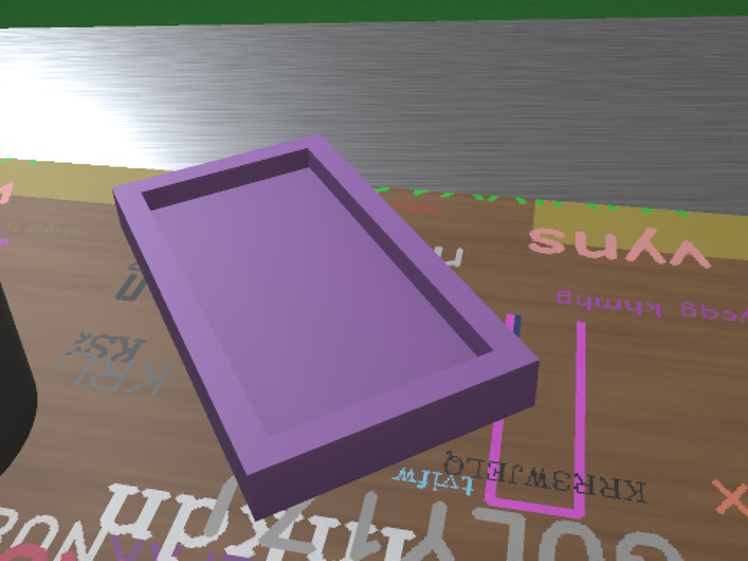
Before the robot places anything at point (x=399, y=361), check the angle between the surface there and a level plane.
0 degrees
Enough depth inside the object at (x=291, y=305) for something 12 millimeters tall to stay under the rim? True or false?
false
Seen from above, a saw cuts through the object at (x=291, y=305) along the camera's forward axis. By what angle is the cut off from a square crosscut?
63 degrees
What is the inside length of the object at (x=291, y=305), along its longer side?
121 millimeters
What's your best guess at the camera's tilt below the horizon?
38 degrees
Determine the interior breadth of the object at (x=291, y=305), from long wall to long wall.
60 millimeters
